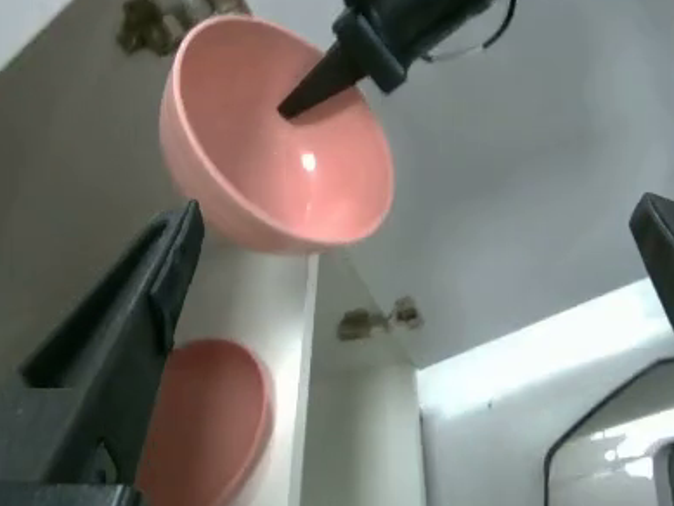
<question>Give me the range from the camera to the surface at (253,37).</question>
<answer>Somewhere near 35.6 centimeters.</answer>
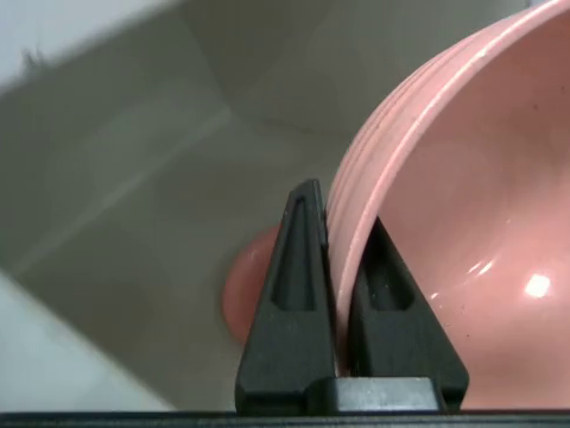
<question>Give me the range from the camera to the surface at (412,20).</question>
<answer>Somewhere near 36.4 centimeters.</answer>
